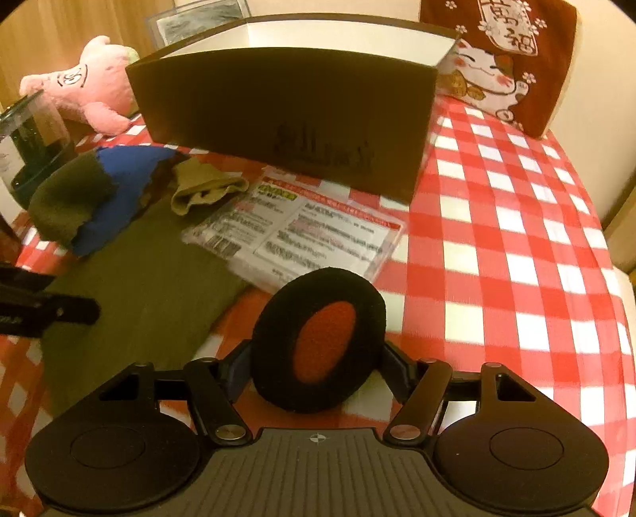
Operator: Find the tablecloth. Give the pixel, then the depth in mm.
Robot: (517, 239), 211 millimeters
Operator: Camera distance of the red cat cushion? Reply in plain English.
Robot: It's roughly 251 millimeters from the lens.
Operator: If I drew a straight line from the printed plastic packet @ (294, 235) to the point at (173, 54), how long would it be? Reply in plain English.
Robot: About 324 millimeters, straight-line.
